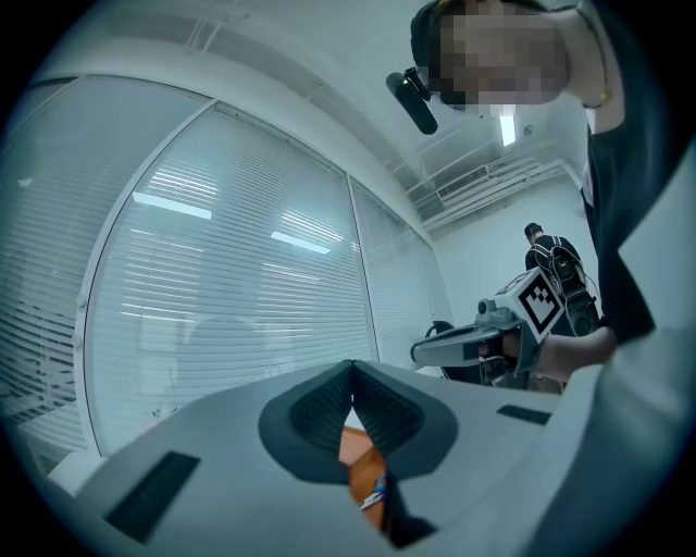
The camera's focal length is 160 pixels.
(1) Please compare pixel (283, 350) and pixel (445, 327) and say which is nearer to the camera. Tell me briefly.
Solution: It's pixel (283, 350).
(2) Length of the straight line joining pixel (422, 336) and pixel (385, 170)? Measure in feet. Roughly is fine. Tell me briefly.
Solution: Best guess: 8 ft.
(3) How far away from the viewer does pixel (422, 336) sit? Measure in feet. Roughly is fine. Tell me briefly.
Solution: Looks like 4 ft.
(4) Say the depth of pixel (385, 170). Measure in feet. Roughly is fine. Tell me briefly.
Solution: The camera is 7 ft from pixel (385, 170).
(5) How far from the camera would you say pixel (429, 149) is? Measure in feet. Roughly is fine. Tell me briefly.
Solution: It's 6 ft away.
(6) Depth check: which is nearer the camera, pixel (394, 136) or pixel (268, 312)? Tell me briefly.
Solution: Closer: pixel (268, 312)
